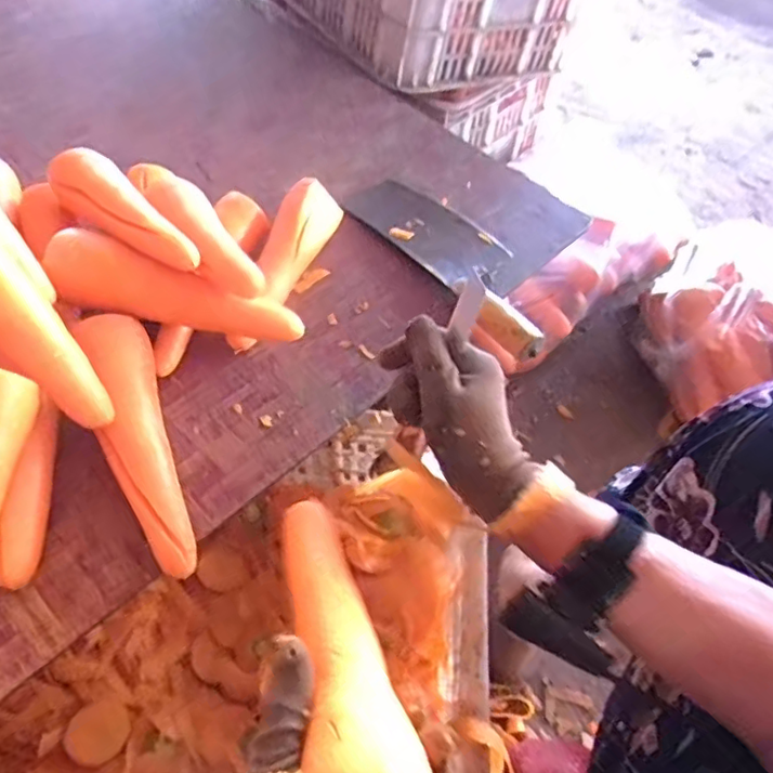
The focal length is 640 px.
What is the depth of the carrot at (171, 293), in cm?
50.6
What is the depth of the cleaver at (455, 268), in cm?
62.0
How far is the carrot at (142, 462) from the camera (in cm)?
47.3
